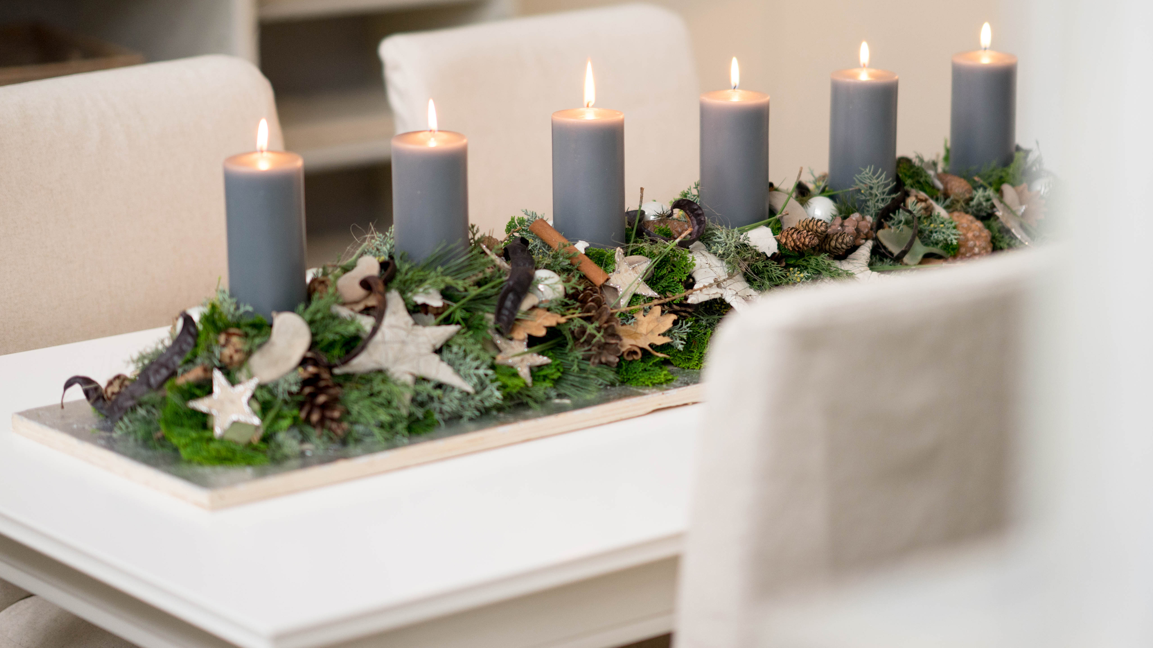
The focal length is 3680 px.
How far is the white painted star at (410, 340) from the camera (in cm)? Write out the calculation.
Opposite edges: (333, 371), (473, 388)
Actual span: about 13.0 cm
Span in pixels = sqrt((473 - 333)^2 + (388 - 371)^2) = 141 px
Depth = focal length * actual span / span in pixels = 3680 * 13.0 / 141 = 339.3 cm
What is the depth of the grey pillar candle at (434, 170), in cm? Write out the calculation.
Opposite edges: (431, 98), (433, 253)
Actual span: about 14.8 cm
Span in pixels = sqrt((433 - 431)^2 + (253 - 98)^2) = 155 px
Depth = focal length * actual span / span in pixels = 3680 * 14.8 / 155 = 351.4 cm
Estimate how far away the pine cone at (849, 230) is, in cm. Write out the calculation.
Opposite edges: (828, 229), (875, 229)
Actual span: about 4.7 cm
Span in pixels = 875 - 828 = 47 px
Depth = focal length * actual span / span in pixels = 3680 * 4.7 / 47 = 368.0 cm
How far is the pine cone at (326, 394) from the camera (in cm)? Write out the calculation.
Opposite edges: (311, 350), (321, 432)
Actual span: about 7.5 cm
Span in pixels = sqrt((321 - 311)^2 + (432 - 350)^2) = 83 px
Depth = focal length * actual span / span in pixels = 3680 * 7.5 / 83 = 332.5 cm
